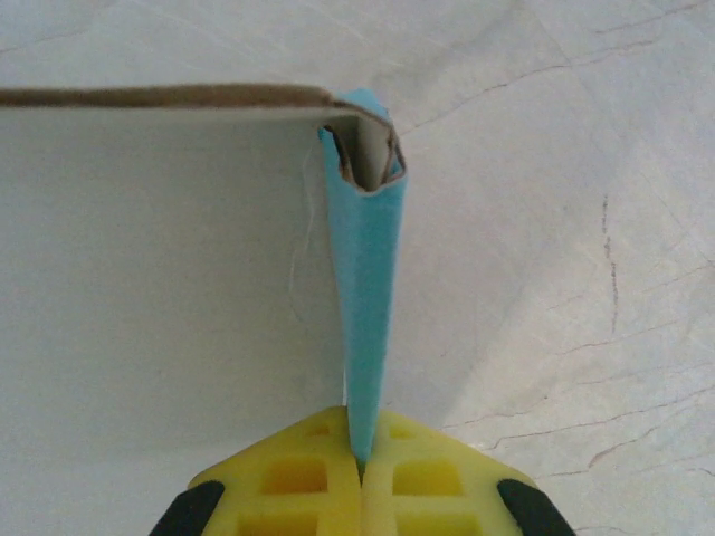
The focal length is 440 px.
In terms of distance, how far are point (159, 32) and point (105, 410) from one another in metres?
0.109

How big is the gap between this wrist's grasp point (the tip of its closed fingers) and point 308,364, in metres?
0.043

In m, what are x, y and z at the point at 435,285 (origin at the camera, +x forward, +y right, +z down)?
(0.136, 0.026, 0.005)

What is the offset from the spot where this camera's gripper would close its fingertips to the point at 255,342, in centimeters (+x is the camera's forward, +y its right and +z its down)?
(3.8, -3.0, -1.3)

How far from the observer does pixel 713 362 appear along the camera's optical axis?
15.1 centimetres

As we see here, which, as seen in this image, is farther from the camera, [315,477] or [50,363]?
[50,363]

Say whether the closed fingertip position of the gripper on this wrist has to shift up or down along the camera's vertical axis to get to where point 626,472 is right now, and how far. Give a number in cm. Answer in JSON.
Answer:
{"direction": "down", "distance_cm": 3.5}

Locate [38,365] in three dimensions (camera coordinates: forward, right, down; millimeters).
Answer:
(123, -89, 27)

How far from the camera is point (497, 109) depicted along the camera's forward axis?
135mm

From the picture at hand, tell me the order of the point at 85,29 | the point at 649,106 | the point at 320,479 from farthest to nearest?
the point at 649,106
the point at 85,29
the point at 320,479

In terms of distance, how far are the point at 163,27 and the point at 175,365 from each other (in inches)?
3.78

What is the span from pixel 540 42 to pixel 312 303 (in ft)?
0.351

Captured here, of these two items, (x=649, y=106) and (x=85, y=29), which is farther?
(x=649, y=106)

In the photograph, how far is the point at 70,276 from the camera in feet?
0.402

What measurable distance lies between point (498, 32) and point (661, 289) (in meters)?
0.100

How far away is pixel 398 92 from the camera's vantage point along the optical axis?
0.428 feet

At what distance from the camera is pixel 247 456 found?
7.1 centimetres

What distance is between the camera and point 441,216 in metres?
0.135

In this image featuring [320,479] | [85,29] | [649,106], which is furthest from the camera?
[649,106]

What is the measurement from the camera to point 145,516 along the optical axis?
0.130 metres

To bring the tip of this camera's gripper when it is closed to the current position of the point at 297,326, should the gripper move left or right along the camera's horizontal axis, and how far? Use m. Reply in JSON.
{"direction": "left", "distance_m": 0.018}

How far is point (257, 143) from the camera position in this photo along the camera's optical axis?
12.6cm

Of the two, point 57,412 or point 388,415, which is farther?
point 57,412

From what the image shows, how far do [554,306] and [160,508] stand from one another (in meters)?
0.138

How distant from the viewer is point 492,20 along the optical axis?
133 millimetres

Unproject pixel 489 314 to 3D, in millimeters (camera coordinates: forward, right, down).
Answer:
(139, 44, 14)

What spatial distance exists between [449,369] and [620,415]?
6.4 cm
